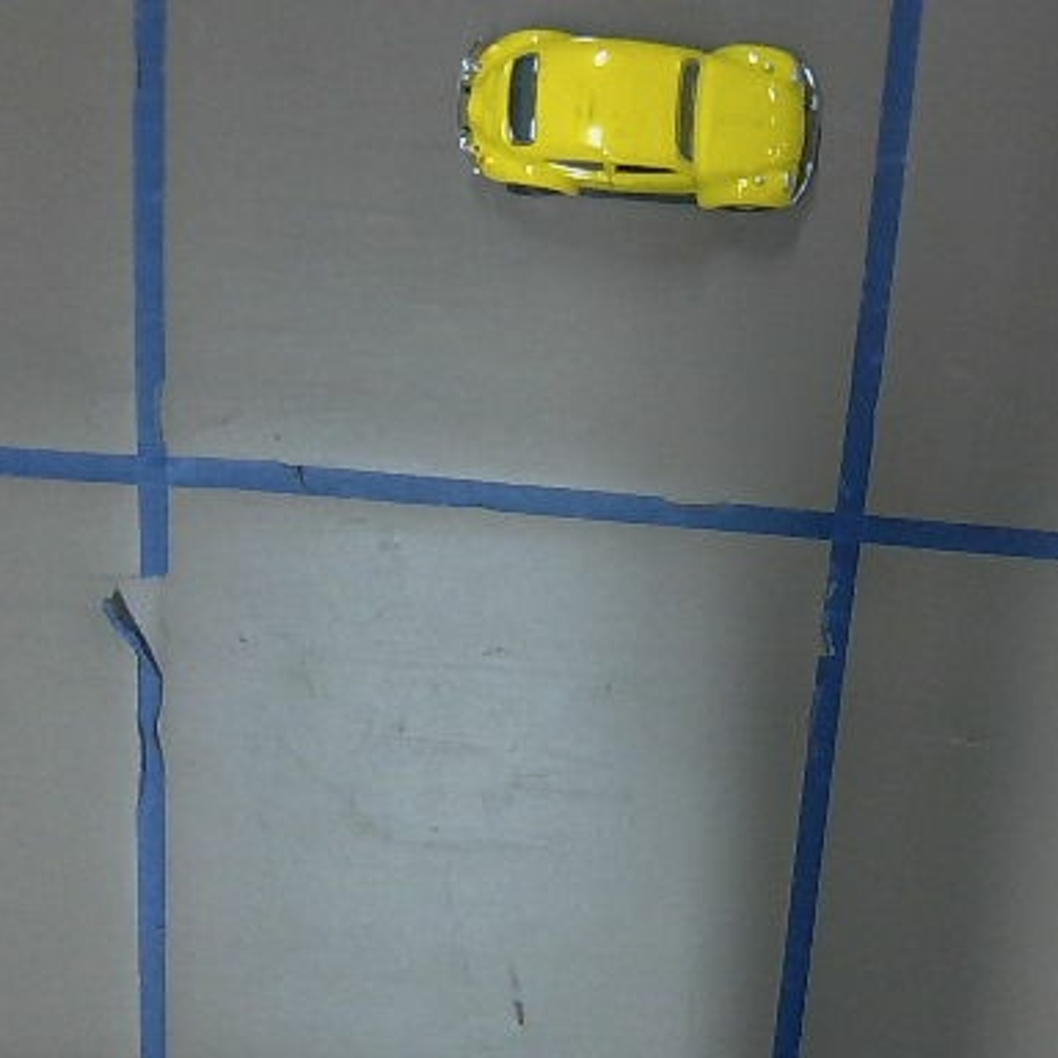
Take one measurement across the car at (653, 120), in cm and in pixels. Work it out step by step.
Actual size ≈ 11.2 cm
Edge pixels: (458, 107), (815, 132)
Size in the image = √((815 - 458)² + (132 - 107)²) = 358 px
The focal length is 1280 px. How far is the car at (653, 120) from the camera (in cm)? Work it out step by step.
Depth = focal length · actual size / size in the image = 1280 · 11.2 / 358 = 40.0 cm
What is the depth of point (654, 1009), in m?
0.489
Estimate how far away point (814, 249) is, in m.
0.428
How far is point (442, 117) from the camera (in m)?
0.418
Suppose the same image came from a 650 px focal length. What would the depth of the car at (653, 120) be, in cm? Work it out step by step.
Depth = focal length · actual size / size in the image = 650 · 11.2 / 358 = 20.3 cm
